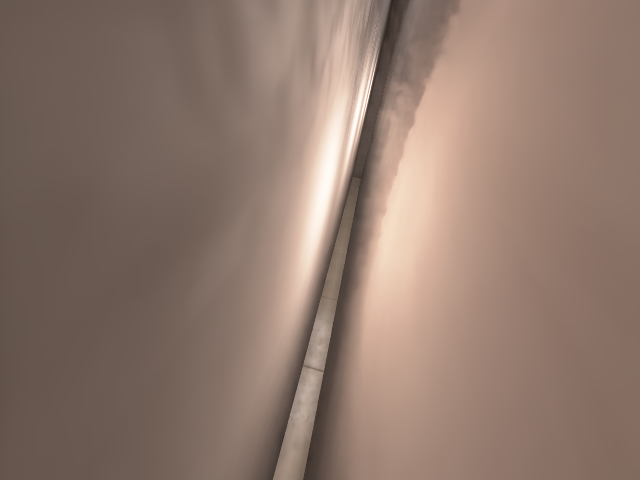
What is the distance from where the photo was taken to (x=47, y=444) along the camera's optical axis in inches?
1.61

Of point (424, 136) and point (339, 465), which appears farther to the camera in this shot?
point (339, 465)

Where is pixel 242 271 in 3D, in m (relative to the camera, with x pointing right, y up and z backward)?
(-0.037, -0.015, -0.110)

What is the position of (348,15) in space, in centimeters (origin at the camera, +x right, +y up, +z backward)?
(2.7, 21.2, -21.9)

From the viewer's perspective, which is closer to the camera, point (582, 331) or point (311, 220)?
point (582, 331)

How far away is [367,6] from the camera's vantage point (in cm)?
34.6

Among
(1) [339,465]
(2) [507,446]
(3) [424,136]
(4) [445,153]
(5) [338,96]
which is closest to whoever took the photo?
(2) [507,446]

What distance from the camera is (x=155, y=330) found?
0.061 meters

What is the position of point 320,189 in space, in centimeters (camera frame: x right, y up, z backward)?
(0.1, 6.8, -31.0)

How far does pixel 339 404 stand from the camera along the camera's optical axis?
49.1 cm

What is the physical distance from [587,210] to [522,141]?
0.058 m

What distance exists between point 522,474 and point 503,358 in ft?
0.119

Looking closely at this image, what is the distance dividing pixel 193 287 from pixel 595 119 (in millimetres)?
150

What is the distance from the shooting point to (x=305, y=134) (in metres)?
0.166

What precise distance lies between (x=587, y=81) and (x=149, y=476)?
0.210m

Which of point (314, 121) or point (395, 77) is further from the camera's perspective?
point (395, 77)

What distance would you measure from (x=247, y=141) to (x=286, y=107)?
4.4cm

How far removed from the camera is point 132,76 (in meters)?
0.041

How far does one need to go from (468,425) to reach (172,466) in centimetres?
12.7

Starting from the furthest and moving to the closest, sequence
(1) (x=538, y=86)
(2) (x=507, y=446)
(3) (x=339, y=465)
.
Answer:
(3) (x=339, y=465)
(1) (x=538, y=86)
(2) (x=507, y=446)

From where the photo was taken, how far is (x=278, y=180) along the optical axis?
0.430ft

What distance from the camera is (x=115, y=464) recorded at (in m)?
0.058

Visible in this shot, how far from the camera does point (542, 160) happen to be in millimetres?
102
